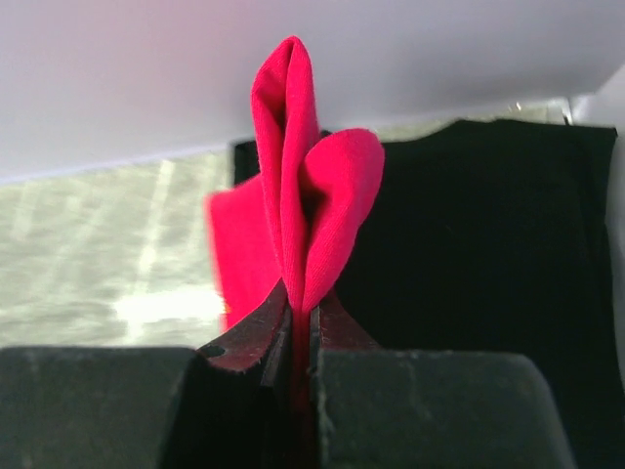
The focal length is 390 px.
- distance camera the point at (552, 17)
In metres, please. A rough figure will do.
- 0.19 m
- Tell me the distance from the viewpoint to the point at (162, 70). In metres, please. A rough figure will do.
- 0.22 m
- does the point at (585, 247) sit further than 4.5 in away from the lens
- Yes
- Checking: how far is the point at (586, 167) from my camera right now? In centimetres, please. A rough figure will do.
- 26 cm
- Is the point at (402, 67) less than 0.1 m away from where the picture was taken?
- No
